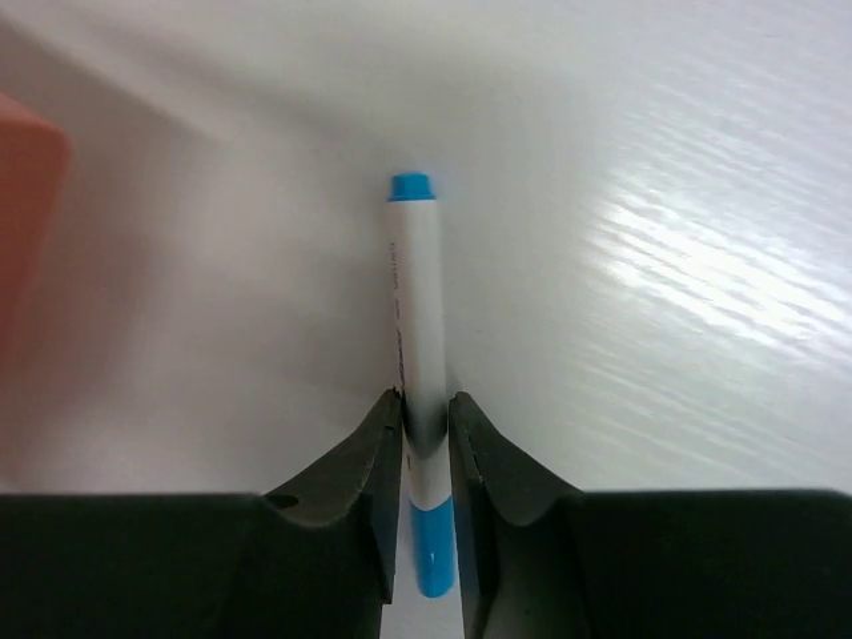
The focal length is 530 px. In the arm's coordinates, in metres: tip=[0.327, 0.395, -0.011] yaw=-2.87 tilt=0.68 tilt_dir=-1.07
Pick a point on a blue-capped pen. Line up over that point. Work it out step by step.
Blue-capped pen: pixel (422, 321)
Spot straight below the gripper: (425, 402)
Error right in the picture ≈ 0.002 m
Error up in the picture ≈ 0.026 m
Picture right, in the arm's axes = (cos(yaw), sin(yaw)) = (cos(-2.87), sin(-2.87)) = (-0.963, -0.268)
Picture up, in the arm's axes = (-sin(yaw), cos(yaw)) = (0.268, -0.963)
Move = error right · picture right + error up · picture up = 0.002 · (-0.963, -0.268) + 0.026 · (0.268, -0.963) = (0.005, -0.026) m
Target = tip + move = (0.327, 0.395) + (0.005, -0.026) = (0.332, 0.369) m
Length of the move = √(0.005² + (-0.026)²) = 0.026 m
Lined up already (within 0.02 m)? 0.026 ≥ 0.02, so no
